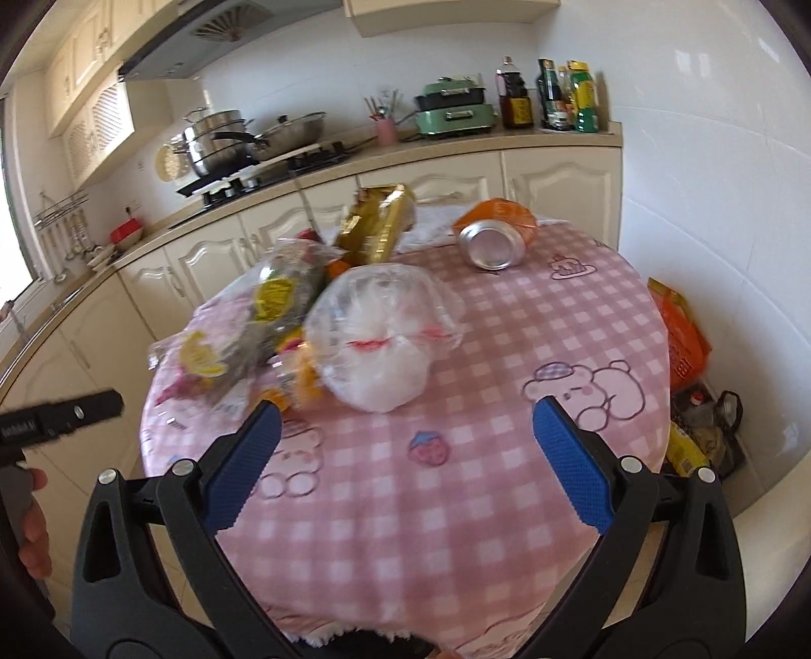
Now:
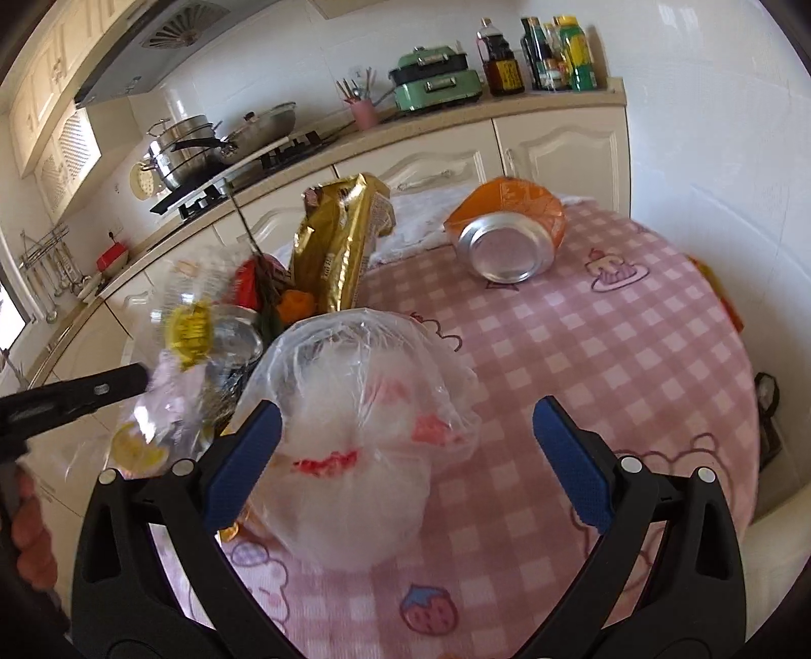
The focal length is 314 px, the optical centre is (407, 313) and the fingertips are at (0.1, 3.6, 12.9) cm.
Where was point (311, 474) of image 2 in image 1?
[358, 349]
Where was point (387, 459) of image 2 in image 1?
[407, 341]
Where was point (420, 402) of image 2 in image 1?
[428, 314]
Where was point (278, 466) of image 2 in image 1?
[335, 344]
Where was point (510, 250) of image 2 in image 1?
[494, 246]
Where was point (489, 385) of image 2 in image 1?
[474, 324]
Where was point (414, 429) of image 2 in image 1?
[423, 327]
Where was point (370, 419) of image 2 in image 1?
[397, 320]
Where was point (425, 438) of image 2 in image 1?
[429, 333]
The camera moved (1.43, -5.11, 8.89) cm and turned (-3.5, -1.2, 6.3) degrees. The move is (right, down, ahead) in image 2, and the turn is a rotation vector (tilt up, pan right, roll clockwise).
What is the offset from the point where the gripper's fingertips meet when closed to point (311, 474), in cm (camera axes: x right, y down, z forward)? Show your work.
In image 1: (358, 349)
Lens distortion: too large to triangulate
Estimated depth ≈ 11.0 cm
Right of the camera ≈ -3.9 cm
Down from the camera ≈ 6.5 cm
Offset = (right, down, depth) − fingertips = (-3.9, 6.5, 11.0) − (0.1, 3.6, 12.9) = (-4.0, 2.9, -1.9) cm
Is that point where the fingertips would close? no
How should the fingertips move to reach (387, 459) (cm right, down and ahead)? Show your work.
In image 1: (407, 341)
Lens distortion: small
Corrected for the turn = (407, 341) rotated by (3.5, 1.2, -6.3) degrees = (416, 321)
Parallax in y = 321 − 459 = -138 px
Pixels from centre = 321 − 313 = 8 px
Depth = (focal length × move down − pixels from centre × move ahead) / parallax = (314 × (-5.11) − 8 × 8.89) / (-138) = (-1604.54 − 71.12) / (-138) = -1675.66 / (-138) = 12.1 cm
Right of the camera ≈ -0.8 cm
Down from the camera ≈ 6.1 cm
Offset = (right, down, depth) − fingertips = (-0.8, 6.1, 12.1) − (0.1, 3.6, 12.9) = (-0.9, 2.5, -0.8) cm
Is that point where the fingertips would close? no
